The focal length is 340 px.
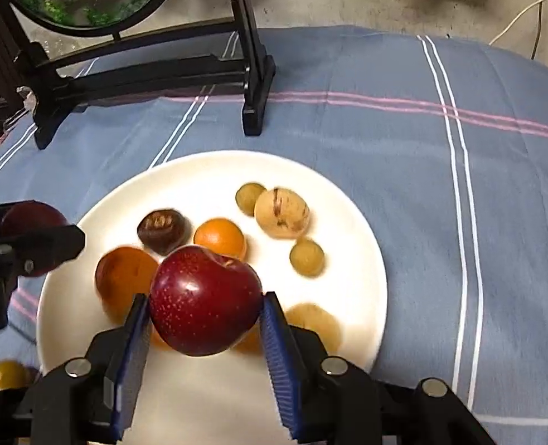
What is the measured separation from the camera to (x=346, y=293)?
0.224 meters

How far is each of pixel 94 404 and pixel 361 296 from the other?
0.588ft

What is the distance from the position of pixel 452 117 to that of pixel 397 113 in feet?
0.199

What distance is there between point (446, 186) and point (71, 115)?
0.525 meters

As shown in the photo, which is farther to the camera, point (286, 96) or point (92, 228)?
point (286, 96)

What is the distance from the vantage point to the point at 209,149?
1.174ft

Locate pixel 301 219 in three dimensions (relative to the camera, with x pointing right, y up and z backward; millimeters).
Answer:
(20, 2, -247)

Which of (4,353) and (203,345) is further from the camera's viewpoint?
(4,353)

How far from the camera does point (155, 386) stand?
0.204 meters

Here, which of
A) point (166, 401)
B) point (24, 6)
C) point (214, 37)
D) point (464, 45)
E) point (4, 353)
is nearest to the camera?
point (166, 401)

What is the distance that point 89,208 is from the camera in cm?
31.9

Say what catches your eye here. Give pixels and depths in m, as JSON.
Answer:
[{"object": "red apple", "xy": [205, 301], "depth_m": 0.101}]

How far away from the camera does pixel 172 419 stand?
0.619ft

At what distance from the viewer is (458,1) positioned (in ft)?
2.283

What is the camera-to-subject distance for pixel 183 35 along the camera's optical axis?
1.131 ft

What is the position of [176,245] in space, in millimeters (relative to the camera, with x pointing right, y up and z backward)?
(-77, -18, -263)

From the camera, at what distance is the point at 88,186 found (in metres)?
0.340

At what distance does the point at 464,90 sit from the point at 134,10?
1.299 feet
